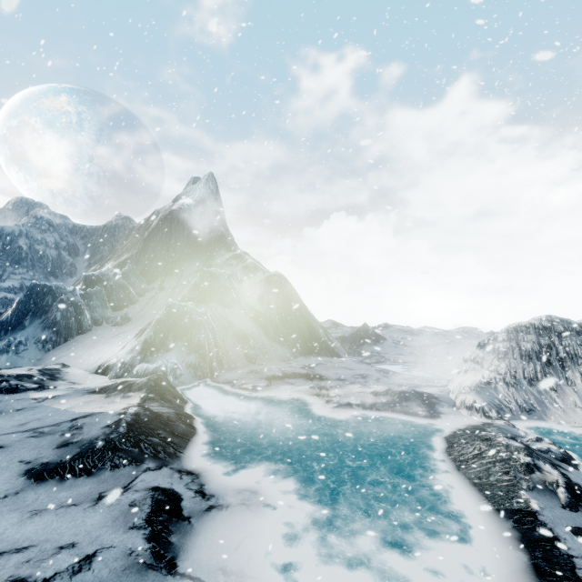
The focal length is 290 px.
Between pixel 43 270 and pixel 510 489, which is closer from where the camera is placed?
pixel 510 489

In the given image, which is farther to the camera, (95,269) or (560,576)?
(95,269)

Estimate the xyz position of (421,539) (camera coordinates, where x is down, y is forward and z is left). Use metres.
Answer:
(5.69, 6.66, -2.98)

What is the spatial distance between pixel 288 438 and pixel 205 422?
4.07 metres

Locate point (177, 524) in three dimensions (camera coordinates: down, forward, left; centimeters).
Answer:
(520, 649, 253)

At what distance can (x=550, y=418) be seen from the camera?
46.2 ft

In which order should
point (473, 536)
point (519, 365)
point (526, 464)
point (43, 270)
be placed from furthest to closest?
point (43, 270), point (519, 365), point (526, 464), point (473, 536)

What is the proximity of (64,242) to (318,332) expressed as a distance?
68.2 metres

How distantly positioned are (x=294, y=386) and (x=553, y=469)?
13.6 meters

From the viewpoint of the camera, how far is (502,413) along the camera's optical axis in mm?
14062

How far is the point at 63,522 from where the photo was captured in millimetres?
6328

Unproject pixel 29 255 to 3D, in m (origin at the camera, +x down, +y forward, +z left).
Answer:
(-7.30, 60.69, 54.52)

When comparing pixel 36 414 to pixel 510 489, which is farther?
pixel 36 414

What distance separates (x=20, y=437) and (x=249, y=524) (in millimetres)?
8867

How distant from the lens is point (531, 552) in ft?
19.5

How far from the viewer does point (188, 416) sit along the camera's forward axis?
43.8ft

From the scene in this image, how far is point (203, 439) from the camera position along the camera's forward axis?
11422 mm

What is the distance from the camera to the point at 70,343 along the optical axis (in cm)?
2628

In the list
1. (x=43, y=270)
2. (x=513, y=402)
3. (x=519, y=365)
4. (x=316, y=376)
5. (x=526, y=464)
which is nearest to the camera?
(x=526, y=464)

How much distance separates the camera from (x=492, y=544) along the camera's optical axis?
6.36 meters

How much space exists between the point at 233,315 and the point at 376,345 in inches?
916

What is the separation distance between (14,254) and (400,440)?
7925 cm

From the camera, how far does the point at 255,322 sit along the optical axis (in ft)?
105
